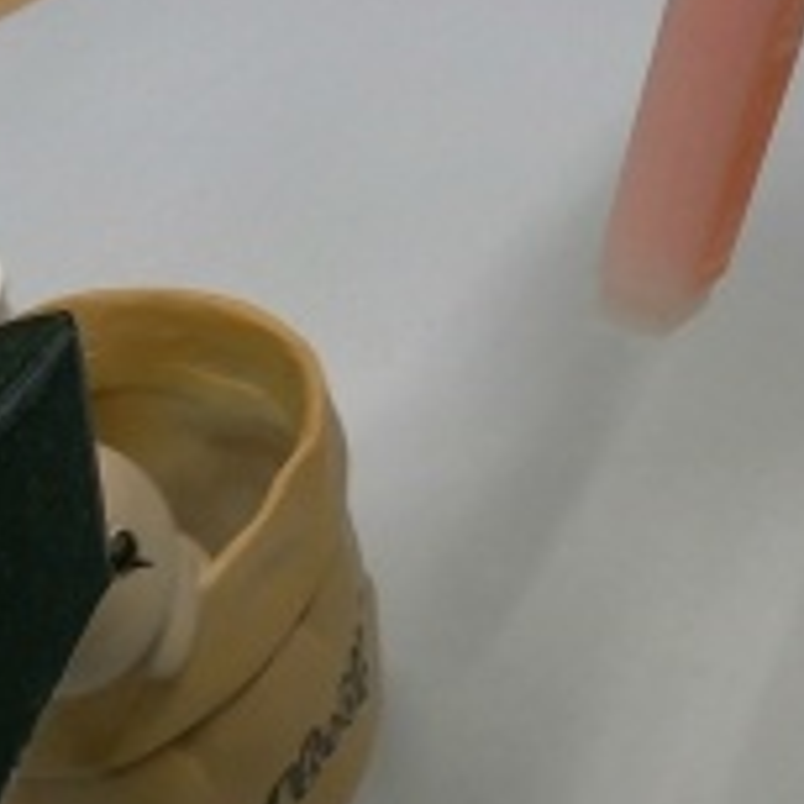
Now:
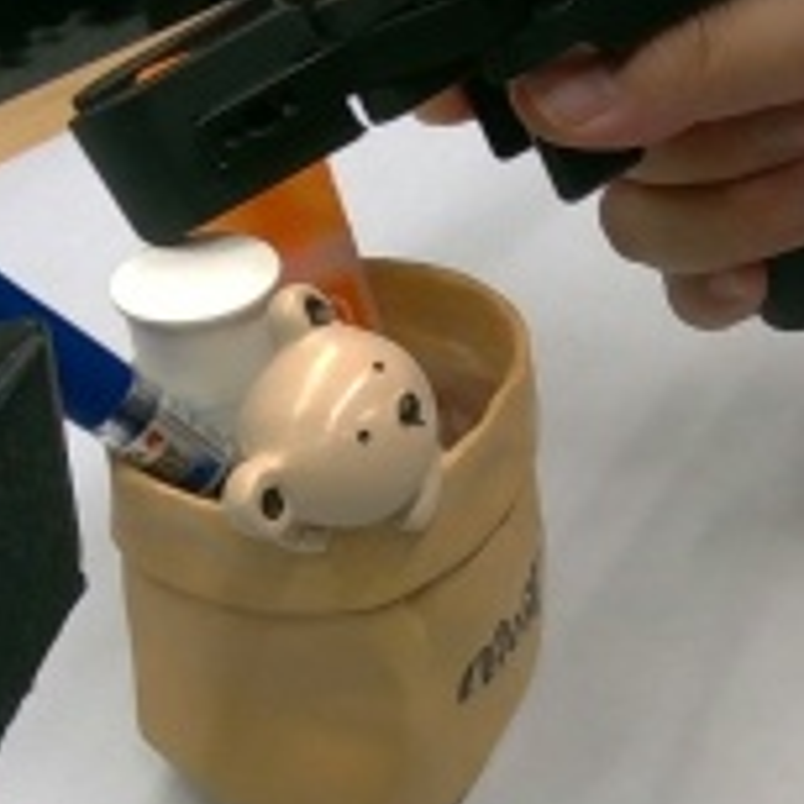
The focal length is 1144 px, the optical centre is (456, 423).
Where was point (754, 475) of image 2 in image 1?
[627, 481]
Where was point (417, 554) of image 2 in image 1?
[179, 694]
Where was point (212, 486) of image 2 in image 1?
out of view
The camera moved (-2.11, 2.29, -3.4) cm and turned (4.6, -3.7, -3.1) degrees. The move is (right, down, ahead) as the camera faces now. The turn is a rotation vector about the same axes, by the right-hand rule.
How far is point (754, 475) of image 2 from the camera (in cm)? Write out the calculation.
Same point in image 1: (627, 481)
Lens distortion: small
Corrected for the turn = (627, 481) rotated by (-4.6, 3.7, 3.1) degrees = (699, 586)
Disparity in y = 586 − 475 = 111 px
Pixels from centre = 586 − 423 = 163 px
Depth = (focal length × move down − pixels from centre × move ahead) / disparity = (1144 × 2.29 − 163 × (-3.4)) / 111 = (2619.76 − (-554.2)) / 111 = 3173.96 / 111 = 28.6 cm
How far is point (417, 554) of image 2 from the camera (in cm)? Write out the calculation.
Same point in image 1: (179, 694)
Lens distortion: small
Corrected for the turn = (179, 694) rotated by (-4.6, 3.7, 3.1) degrees = (234, 775)
Disparity in y = 775 − 554 = 221 px
Pixels from centre = 775 − 423 = 352 px
Depth = (focal length × move down − pixels from centre × move ahead) / disparity = (1144 × 2.29 − 352 × (-3.4)) / 221 = (2619.76 − (-1196.8)) / 221 = 3816.56 / 221 = 17.3 cm
